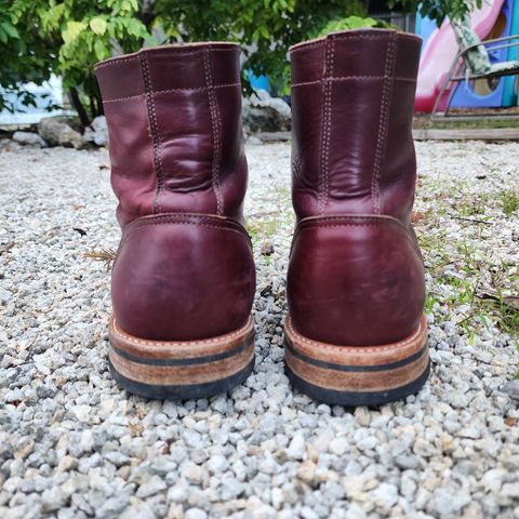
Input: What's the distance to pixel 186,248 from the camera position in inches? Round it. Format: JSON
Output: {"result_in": 17}
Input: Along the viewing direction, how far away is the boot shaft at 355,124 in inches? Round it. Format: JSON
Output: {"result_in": 17}
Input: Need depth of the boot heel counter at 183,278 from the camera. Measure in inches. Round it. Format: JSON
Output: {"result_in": 17}
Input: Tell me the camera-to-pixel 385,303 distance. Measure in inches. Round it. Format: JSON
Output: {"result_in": 17}
